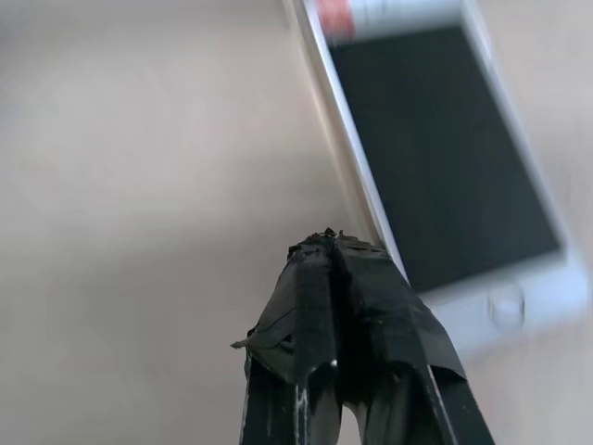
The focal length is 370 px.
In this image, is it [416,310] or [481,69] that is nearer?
[416,310]

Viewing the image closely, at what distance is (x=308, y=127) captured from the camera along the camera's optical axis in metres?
0.12

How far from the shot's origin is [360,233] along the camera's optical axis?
0.11 m

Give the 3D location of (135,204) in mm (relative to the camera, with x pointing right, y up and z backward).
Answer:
(-49, 5, -113)

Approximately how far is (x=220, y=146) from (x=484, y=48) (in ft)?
0.31

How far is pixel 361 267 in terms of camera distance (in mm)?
72

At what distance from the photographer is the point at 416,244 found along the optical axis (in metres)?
0.11

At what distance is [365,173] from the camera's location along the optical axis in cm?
11.0

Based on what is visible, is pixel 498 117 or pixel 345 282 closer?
pixel 345 282

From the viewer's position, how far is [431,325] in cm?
6.1

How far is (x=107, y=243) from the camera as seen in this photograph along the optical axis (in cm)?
11.0

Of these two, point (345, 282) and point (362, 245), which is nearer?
point (345, 282)

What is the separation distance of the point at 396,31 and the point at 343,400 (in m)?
0.11

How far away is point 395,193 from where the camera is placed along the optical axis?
108 millimetres

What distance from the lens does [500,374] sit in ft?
0.34

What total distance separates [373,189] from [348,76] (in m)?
0.04

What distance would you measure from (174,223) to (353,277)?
6.5 cm

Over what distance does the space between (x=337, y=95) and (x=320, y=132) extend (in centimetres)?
1.3

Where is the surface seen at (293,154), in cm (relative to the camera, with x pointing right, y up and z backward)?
(0.0, 2.1, -11.6)

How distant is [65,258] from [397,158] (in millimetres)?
105

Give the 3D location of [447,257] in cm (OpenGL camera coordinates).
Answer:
(4.5, -1.1, -10.6)
